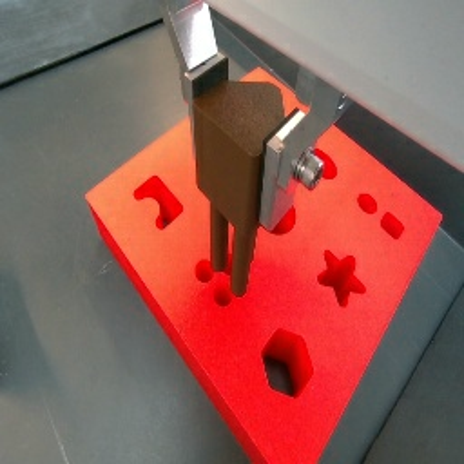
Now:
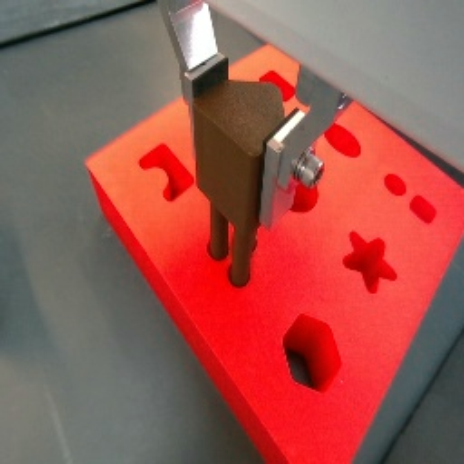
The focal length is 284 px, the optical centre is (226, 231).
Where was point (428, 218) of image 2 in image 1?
[396, 234]
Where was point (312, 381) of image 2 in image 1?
[292, 386]
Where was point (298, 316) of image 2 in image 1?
[276, 330]
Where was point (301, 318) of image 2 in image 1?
[279, 331]
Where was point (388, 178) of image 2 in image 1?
[361, 198]
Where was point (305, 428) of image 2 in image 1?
[280, 429]
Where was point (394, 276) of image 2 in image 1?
[363, 290]
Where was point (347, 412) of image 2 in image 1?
[317, 414]
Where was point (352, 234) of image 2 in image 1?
[326, 253]
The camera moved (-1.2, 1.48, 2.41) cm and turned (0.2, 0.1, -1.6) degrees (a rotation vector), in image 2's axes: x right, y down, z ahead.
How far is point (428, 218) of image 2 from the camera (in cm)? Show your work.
Match in image 1: (396, 234)
Lens distortion: small
With the camera's turn undone = (396, 234) rotated by (-0.2, -0.1, 1.6) degrees = (395, 240)
Disparity in x = 395 - 428 = -33 px
Pixels from centre = 395 - 226 = 169 px
Depth = (focal length × move right - pixels from centre × move ahead) / disparity = (284 × (-1.2) - 169 × 2.41) / (-33) = (-340.8 - 407.29) / (-33) = -748.09 / (-33) = 22.7 cm
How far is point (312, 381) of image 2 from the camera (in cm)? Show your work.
Match in image 1: (292, 386)
Lens distortion: small, but non-square pixels can throw off triangulation
Depth by eye ≈ 20.5 cm
